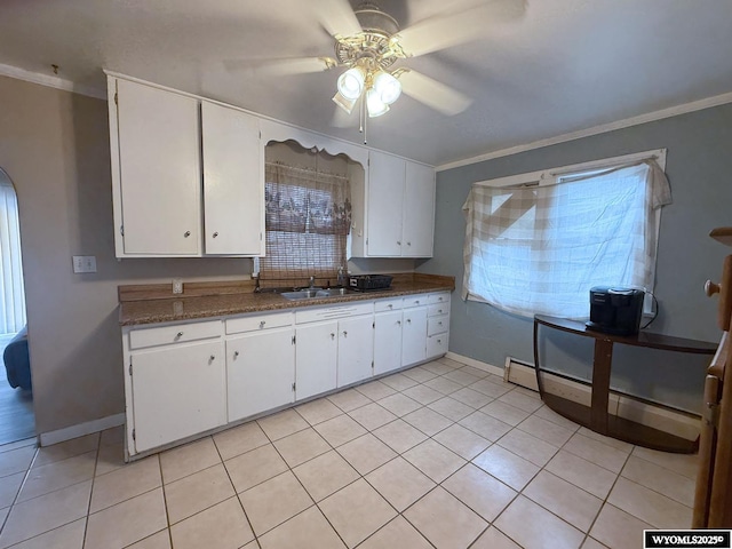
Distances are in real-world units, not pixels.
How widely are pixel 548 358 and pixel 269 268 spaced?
2787mm

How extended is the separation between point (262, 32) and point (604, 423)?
3.33m

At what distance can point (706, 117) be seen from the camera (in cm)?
201

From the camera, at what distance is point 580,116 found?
2.27m

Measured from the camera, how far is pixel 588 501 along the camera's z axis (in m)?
1.60

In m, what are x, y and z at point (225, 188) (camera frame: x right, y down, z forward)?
(-1.06, -0.66, 2.22)

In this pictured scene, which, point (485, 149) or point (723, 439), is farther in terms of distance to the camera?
point (485, 149)

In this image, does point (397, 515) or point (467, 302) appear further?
point (467, 302)

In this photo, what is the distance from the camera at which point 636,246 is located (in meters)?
2.26

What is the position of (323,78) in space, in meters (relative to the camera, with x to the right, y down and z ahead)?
(-0.27, -1.22, 1.83)

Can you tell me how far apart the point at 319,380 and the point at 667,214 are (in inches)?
118

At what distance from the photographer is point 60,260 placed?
1987 millimetres

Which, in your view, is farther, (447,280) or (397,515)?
(447,280)

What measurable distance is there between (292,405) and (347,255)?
164 centimetres

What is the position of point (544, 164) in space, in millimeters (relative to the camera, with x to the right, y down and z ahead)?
(1702, -1050, 2787)

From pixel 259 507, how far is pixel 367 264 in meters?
2.54

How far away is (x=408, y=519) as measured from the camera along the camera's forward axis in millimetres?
1470

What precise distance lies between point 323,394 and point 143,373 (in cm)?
138

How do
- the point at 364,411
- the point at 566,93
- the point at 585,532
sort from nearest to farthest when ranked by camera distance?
the point at 585,532
the point at 566,93
the point at 364,411

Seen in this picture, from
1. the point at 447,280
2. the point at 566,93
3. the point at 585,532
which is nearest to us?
the point at 585,532

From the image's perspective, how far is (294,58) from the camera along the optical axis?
1.64 metres

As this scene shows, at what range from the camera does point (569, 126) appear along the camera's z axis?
246 centimetres

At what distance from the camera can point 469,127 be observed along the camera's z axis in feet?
8.26
